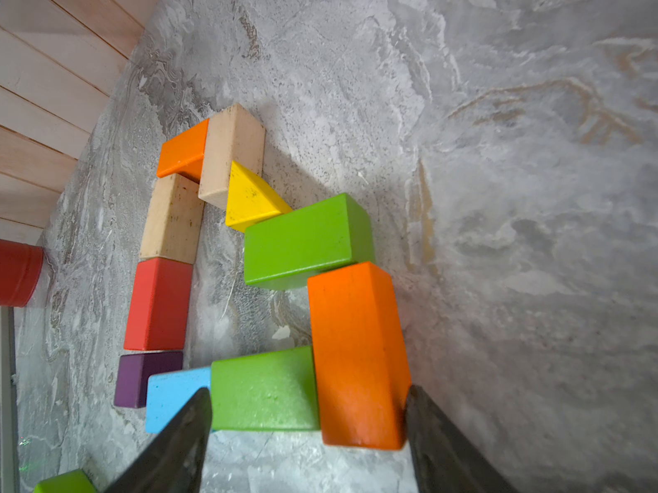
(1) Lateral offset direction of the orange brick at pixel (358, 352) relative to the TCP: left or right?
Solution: Right
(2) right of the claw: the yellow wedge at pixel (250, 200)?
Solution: Nope
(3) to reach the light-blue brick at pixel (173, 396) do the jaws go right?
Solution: Nope
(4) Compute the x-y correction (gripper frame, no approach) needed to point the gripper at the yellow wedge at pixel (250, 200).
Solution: Left 3.4cm, then up 4.0cm
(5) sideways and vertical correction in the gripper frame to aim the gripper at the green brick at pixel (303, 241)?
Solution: Left 0.4cm, then up 3.2cm
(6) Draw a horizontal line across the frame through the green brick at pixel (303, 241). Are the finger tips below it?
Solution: Yep
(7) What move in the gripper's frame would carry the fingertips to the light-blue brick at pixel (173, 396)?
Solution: Left 7.5cm, then down 4.9cm, then forward 3.8cm
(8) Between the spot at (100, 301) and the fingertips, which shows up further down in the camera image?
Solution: The fingertips
